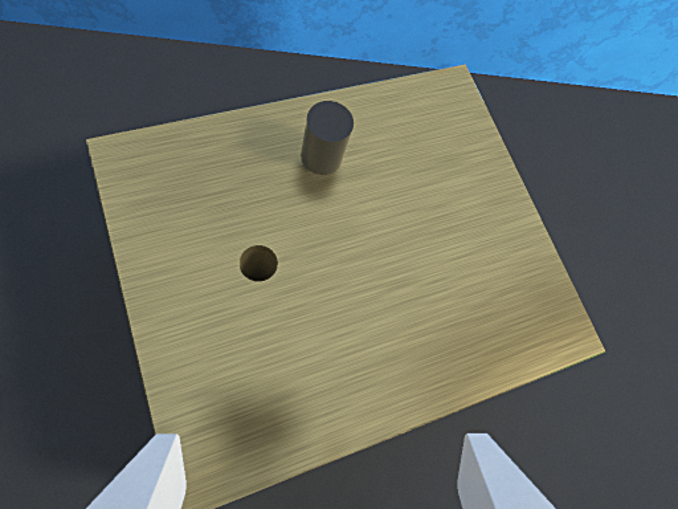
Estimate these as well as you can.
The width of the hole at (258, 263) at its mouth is 1.4 cm.
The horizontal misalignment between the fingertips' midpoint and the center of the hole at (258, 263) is 6.5 cm.
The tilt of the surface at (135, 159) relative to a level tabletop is 0°.
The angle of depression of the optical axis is 69°.
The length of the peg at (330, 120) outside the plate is 2.5 cm.
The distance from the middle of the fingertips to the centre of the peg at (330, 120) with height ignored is 11.2 cm.
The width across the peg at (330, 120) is 1.8 cm.
